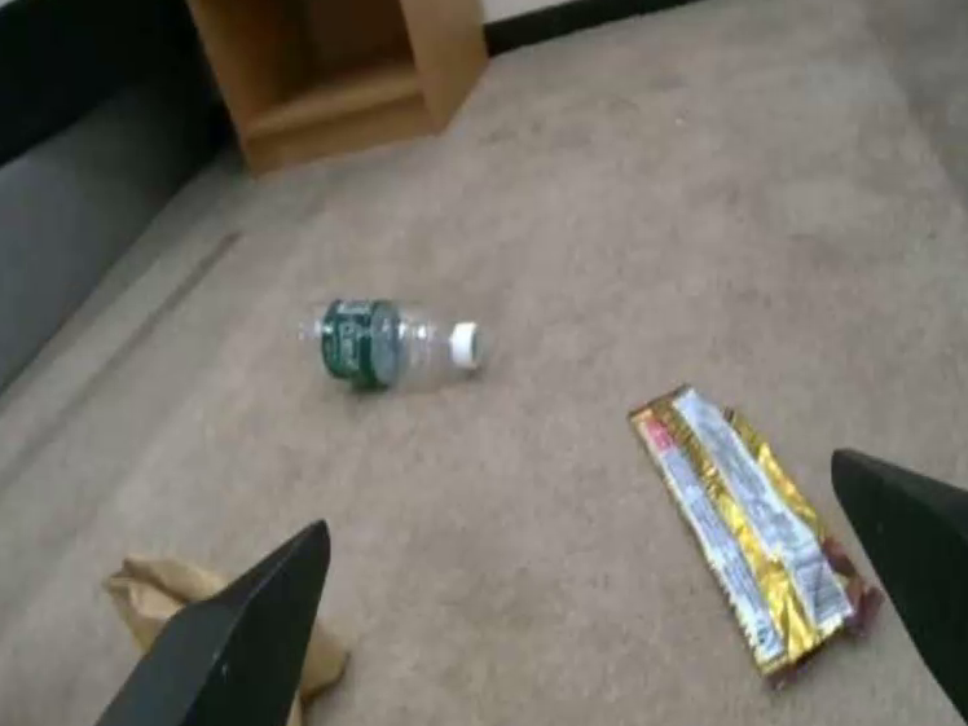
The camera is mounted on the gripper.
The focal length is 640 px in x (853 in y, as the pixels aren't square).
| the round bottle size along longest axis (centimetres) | 15.1 |
